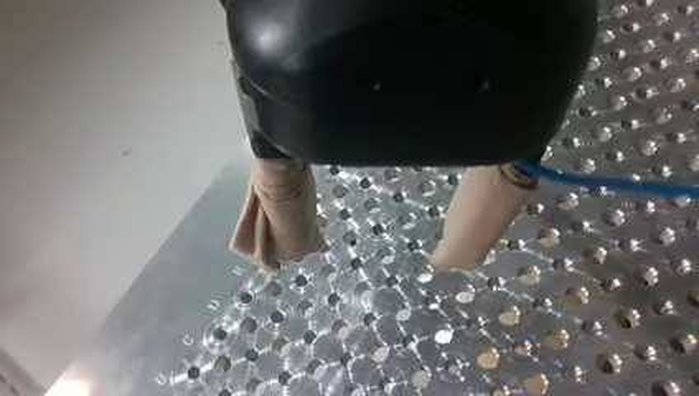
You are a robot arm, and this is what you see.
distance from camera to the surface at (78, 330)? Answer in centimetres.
107.6 cm
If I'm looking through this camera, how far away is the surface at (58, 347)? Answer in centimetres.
106.9 cm
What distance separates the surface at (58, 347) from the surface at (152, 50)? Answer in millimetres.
840 mm
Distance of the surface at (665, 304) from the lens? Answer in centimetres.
19.7 cm
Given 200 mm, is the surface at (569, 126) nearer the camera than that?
no
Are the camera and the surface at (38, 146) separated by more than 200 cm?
no
